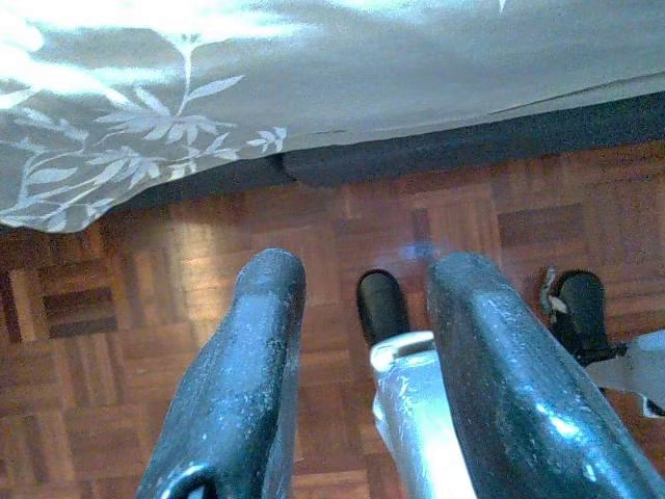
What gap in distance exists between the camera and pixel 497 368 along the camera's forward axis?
2.45 inches

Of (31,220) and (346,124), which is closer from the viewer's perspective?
(346,124)

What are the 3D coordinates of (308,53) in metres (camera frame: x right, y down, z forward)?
(-0.015, -0.112, 0.242)

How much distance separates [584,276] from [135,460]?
0.816 meters

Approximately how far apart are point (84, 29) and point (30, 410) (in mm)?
789

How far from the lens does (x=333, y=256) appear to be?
2.269 ft

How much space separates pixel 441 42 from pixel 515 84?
8.2 cm

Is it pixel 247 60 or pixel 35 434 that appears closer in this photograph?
pixel 247 60

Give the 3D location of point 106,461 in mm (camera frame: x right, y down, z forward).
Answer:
(-405, 384, 740)

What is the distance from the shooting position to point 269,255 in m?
0.096

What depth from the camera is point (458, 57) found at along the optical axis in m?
0.256

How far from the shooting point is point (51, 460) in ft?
2.467

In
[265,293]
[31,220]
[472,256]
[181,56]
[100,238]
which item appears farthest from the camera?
[100,238]

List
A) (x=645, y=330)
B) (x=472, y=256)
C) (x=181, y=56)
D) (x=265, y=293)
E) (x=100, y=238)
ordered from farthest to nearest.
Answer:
(x=100, y=238) → (x=645, y=330) → (x=181, y=56) → (x=472, y=256) → (x=265, y=293)

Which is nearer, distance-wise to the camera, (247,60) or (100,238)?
(247,60)

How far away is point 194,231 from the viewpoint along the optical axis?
70.6cm

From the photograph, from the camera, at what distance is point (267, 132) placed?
1.072 ft

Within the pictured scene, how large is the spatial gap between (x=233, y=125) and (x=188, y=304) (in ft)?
1.569

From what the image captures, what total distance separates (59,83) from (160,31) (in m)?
0.073

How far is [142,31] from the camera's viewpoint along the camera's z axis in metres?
0.225

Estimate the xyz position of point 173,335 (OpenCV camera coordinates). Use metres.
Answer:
(-0.276, 0.153, 0.718)

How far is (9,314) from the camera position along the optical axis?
74.8cm

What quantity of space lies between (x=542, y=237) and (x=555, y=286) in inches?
3.18
